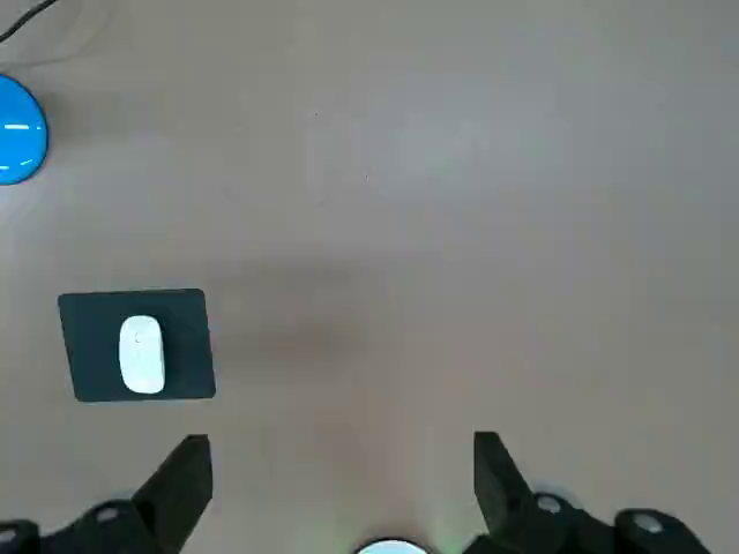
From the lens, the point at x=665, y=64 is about 55.0 cm away.
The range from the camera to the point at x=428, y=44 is 54.8 cm.
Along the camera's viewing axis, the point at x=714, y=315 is 60.7 cm out.
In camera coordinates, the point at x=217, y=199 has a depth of 58.3 cm.
